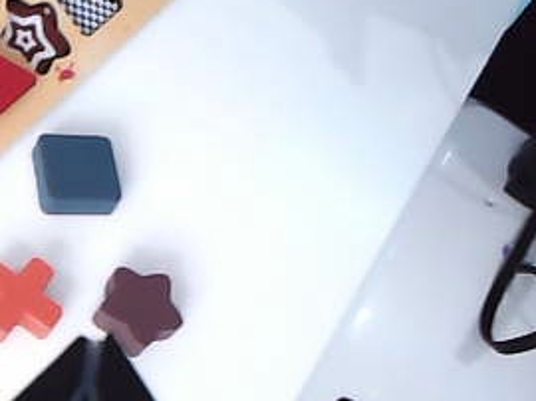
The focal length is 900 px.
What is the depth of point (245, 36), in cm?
44.5
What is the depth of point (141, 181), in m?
0.38
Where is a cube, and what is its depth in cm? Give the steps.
Location: (78, 175)
Endpoints: (34, 174), (118, 174)
Size in the image = 118 - 34 = 84 px
True size ≈ 3.4 cm
Distance = focal length × true size / size in the image = 900 × 3.4 / 84 = 36.4 cm
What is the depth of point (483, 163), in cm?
53.0
